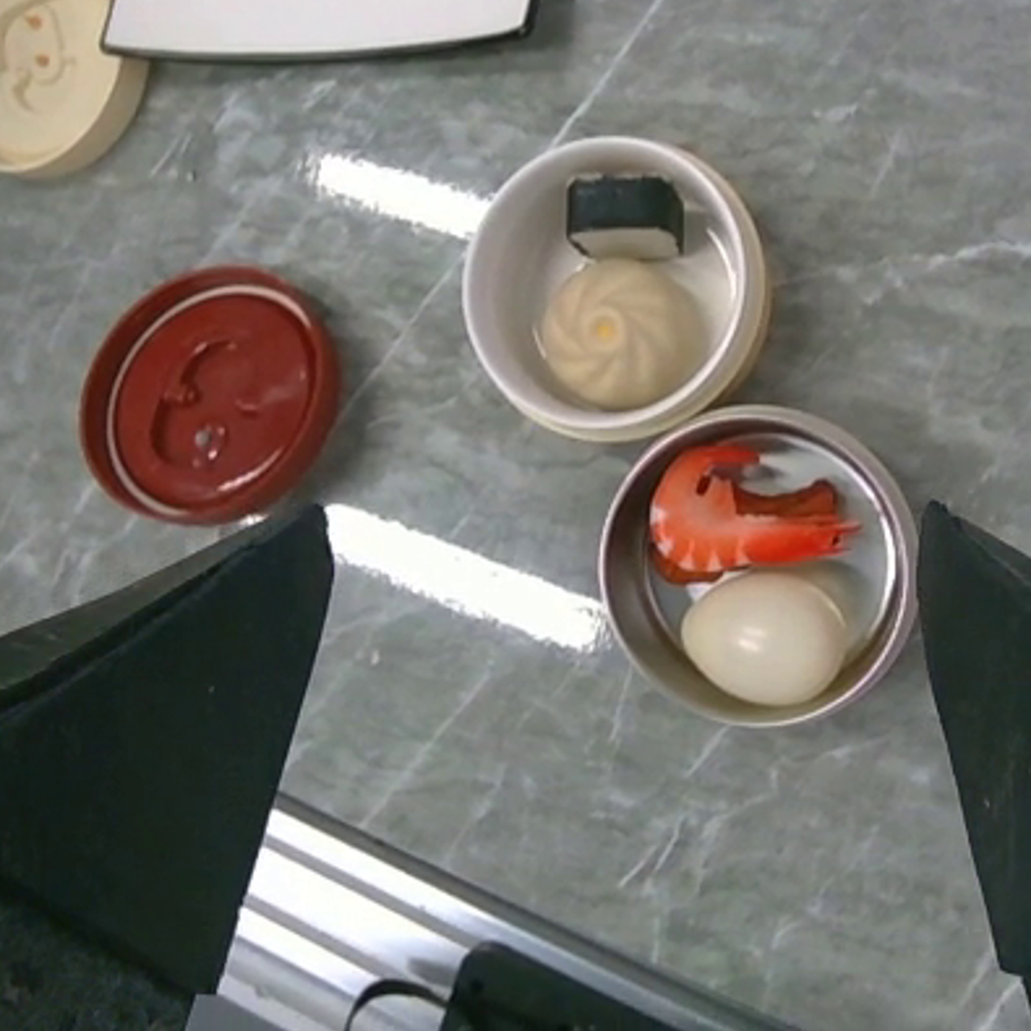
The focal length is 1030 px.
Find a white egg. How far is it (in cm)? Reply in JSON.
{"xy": [763, 638], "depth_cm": 36.8}
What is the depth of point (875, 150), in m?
0.414
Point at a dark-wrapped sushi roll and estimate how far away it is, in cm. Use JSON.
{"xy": [625, 212], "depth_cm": 38.0}
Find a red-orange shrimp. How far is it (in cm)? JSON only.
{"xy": [739, 515], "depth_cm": 37.4}
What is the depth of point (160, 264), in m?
0.492
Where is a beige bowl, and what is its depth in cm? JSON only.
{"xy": [492, 291], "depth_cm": 40.4}
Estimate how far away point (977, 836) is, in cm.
12.0
